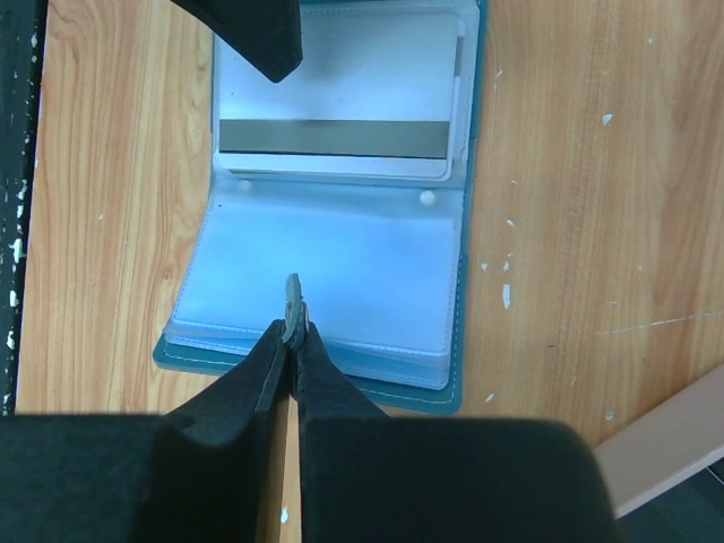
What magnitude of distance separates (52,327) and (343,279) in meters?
0.15

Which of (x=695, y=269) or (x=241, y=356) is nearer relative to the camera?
(x=241, y=356)

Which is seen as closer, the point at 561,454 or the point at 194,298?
the point at 561,454

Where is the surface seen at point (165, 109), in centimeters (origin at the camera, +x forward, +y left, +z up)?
(20.0, 8.4, 6.9)

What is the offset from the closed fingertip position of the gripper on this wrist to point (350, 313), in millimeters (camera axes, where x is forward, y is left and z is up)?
(10, -17, 5)

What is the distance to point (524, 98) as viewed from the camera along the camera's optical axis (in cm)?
18.0

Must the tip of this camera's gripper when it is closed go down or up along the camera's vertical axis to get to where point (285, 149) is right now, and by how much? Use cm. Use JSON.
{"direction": "up", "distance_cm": 6.3}

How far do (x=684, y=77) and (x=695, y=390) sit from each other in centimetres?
10.3

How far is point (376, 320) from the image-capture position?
156 mm

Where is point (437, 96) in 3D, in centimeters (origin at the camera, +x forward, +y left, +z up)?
(16.8, -2.5, 5.9)

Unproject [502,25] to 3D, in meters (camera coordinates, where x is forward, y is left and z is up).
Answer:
(0.181, -0.050, 0.089)

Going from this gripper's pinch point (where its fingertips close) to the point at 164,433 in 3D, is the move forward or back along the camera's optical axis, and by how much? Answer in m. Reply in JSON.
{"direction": "back", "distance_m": 0.112}

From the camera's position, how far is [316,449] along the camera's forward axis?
0.106 feet

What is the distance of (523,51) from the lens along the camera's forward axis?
0.590 ft

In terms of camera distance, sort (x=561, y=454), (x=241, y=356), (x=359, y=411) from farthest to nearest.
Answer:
(x=241, y=356)
(x=359, y=411)
(x=561, y=454)

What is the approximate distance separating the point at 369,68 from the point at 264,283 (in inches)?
3.30

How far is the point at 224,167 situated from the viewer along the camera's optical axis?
18.4 cm

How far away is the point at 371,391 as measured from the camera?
153 millimetres

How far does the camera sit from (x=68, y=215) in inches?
8.18

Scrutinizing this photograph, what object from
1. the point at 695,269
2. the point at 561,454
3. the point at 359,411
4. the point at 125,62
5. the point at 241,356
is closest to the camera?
the point at 561,454

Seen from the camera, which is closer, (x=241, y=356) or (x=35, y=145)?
(x=241, y=356)

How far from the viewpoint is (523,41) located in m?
0.18

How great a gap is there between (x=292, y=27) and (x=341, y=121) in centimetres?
4.3

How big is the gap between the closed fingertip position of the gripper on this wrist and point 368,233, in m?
0.05

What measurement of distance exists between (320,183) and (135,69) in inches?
3.99

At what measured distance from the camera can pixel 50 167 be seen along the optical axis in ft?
0.68

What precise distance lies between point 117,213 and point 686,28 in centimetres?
22.5
